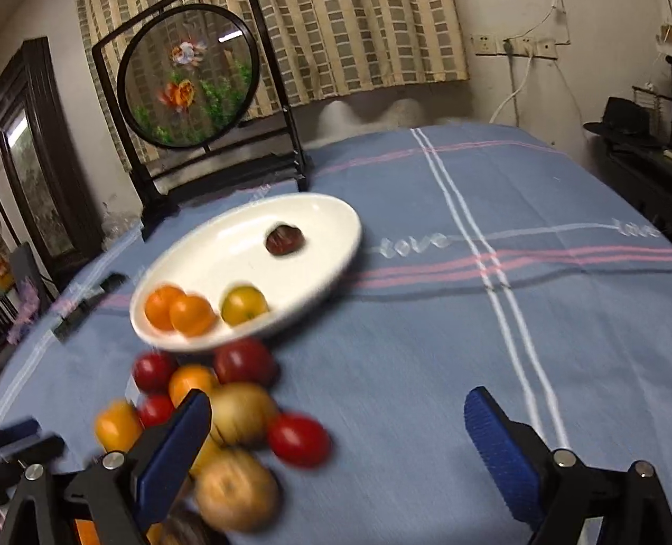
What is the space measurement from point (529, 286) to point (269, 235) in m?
0.256

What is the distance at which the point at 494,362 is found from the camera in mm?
177

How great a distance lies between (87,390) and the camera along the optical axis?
246 mm

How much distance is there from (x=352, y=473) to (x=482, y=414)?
0.089 metres

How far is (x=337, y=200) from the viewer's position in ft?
1.162

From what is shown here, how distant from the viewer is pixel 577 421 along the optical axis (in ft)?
0.411

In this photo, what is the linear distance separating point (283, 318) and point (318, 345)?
0.032 meters

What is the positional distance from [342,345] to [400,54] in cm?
94.8

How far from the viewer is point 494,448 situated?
0.078m

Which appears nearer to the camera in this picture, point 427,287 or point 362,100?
point 427,287

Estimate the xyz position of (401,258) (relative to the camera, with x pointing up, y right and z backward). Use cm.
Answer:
(1.3, 5.9, -28.7)

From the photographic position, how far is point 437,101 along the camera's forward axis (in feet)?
3.299

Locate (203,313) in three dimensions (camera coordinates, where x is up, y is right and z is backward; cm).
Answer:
(-3.3, -11.1, -25.6)

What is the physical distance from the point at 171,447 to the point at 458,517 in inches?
5.03

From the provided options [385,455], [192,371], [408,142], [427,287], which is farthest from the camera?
[408,142]

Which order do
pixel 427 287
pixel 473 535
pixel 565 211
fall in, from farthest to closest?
pixel 565 211 > pixel 427 287 > pixel 473 535

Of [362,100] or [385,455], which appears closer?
[385,455]

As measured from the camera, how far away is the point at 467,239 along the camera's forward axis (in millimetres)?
280

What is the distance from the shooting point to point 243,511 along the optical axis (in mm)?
118

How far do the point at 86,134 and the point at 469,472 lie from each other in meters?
1.861

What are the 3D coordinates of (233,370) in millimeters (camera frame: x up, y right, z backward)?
(-60, -65, -191)

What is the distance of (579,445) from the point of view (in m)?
0.114
